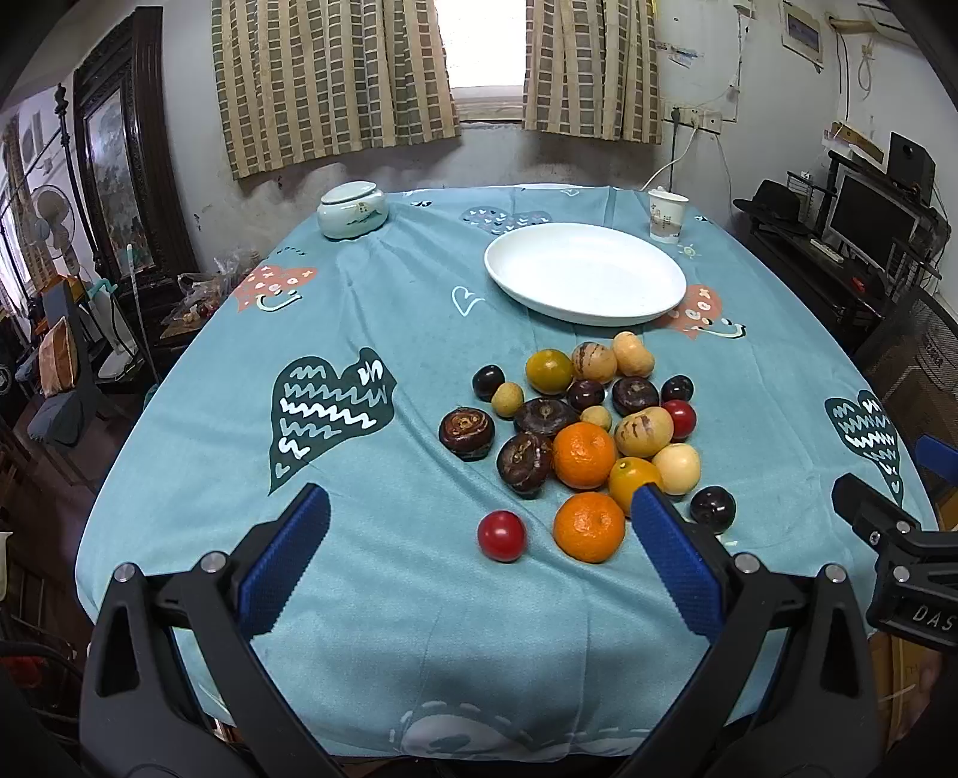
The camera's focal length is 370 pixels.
Q1. Cropping away the upper part of the picture bit by bit, which of the paper cup or the small red fruit @ x=502, y=536 is the last to remain?
A1. the small red fruit

Q2. To get the paper cup sharp after focusing on the small red fruit @ x=502, y=536, would the focus have to move closer in?
A2. no

Q3. Which side edge of the image is the paper cup close to, left or right?
A3. right

Q4. Would pushing the lidded ceramic jar to the left, as seen from the camera, move it toward the paper cup?
A4. no

Q5. Which side edge of the image does the lidded ceramic jar manage to be nearer to than the small red fruit @ x=502, y=536, left or right?
A5. left

Q6. If a depth image from this camera shows near things brighter, would the paper cup appear darker than the small red fruit @ x=502, y=536?
A6. yes

